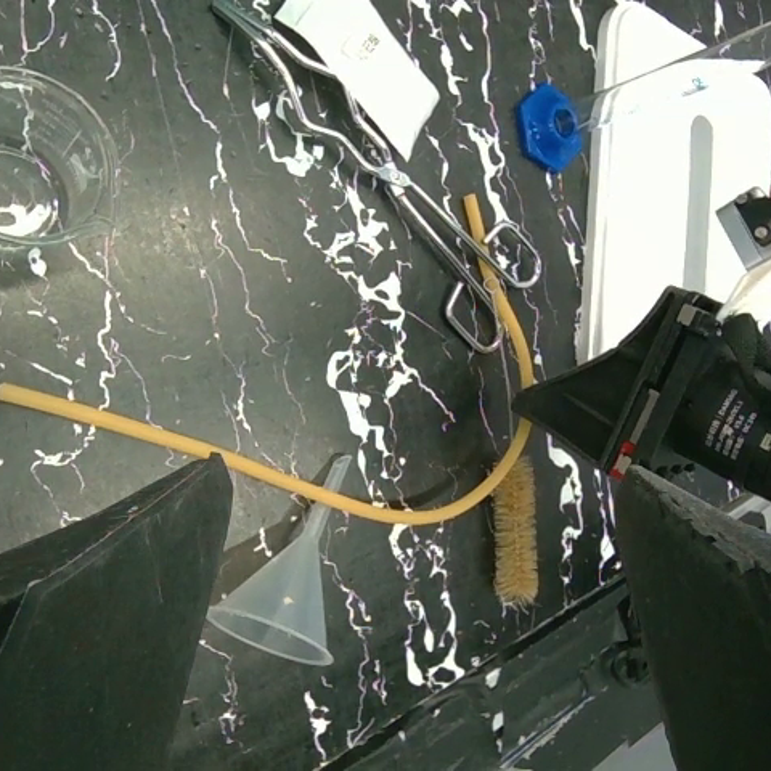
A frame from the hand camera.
### Estimate the left/right move needed to align the gripper with the white card @ column 386, row 92. Measure in m.
0.020 to the left

### To center the gripper on the blue cap @ column 546, row 116, go left or right?
right

### how far till the fingertips are even with the blue cap @ column 546, row 116
Measure in m. Just the number.
0.339

### Along the approach axis, how far is the white card @ column 386, row 92 ahead of the jaws (m)? Just the number.
0.282

